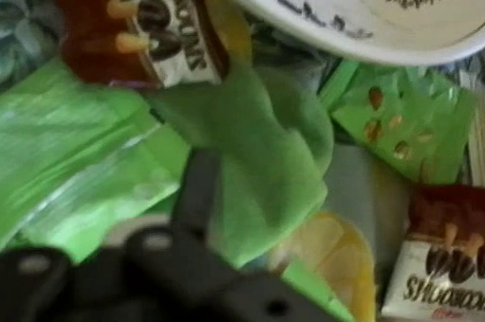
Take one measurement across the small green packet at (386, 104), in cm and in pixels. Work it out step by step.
Actual size ≈ 9.3 cm
Endpoints: (331, 74), (464, 148)
Size in the image = √((464 - 331)² + (148 - 74)²) = 152 px
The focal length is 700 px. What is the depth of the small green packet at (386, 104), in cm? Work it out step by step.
Distance = focal length · actual size / size in the image = 700 · 9.3 / 152 = 42.8 cm
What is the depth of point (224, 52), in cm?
36.0
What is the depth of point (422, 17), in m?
0.436
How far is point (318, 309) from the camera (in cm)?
9.1
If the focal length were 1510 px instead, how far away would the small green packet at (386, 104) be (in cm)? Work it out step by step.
Distance = focal length · actual size / size in the image = 1510 · 9.3 / 152 = 92.4 cm
